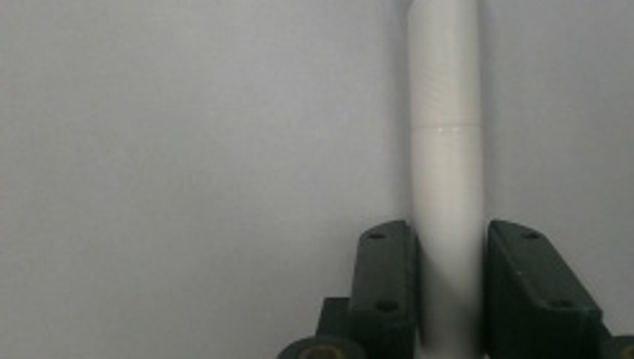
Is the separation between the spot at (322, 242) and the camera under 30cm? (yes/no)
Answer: Yes
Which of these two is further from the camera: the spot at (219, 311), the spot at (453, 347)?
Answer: spot at (219, 311)
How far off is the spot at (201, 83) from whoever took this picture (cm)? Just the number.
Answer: 11.5
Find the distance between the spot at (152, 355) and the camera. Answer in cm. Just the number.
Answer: 11.5
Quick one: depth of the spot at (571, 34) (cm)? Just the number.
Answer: 10.7
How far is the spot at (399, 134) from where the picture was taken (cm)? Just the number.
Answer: 11.0
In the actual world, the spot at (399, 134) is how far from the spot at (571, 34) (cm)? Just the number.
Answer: 3.9
